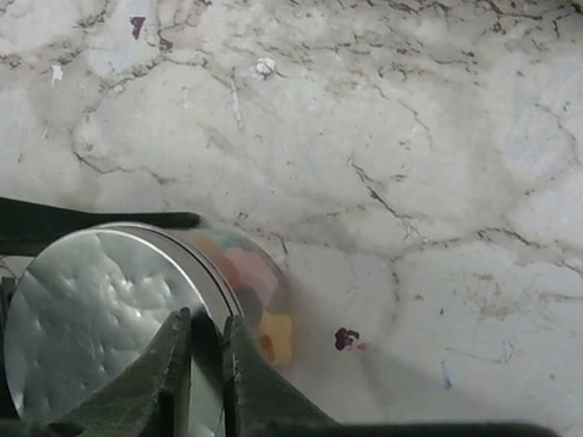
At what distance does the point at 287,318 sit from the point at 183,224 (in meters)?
0.054

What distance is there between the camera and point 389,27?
0.197 metres

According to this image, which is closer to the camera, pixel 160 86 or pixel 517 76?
pixel 517 76

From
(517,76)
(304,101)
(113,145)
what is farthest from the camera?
(113,145)

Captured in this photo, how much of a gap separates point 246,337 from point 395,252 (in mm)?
87

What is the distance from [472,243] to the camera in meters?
0.189

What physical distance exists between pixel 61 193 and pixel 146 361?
16.1 cm

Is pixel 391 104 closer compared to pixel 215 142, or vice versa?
pixel 391 104

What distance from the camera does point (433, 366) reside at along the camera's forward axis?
193 millimetres

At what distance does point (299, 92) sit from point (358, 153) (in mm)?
32

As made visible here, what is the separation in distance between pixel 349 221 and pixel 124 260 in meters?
0.084

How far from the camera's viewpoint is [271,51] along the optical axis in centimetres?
21.1

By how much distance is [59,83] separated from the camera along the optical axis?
244 millimetres

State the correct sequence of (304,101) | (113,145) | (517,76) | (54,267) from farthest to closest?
(113,145) > (304,101) > (517,76) > (54,267)

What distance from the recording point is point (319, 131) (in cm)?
20.5

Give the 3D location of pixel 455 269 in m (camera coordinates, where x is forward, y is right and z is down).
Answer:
(0.190, 0.055, 0.017)

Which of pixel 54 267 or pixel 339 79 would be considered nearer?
pixel 54 267

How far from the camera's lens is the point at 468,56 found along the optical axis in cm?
18.9

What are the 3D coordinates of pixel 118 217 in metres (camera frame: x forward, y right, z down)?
(0.204, -0.065, -0.001)

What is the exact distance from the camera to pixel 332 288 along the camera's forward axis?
204mm

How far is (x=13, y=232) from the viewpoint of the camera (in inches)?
6.93

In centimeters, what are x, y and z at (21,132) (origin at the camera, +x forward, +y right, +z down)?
(25.1, -12.7, -4.1)

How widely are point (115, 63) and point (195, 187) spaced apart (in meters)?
0.066
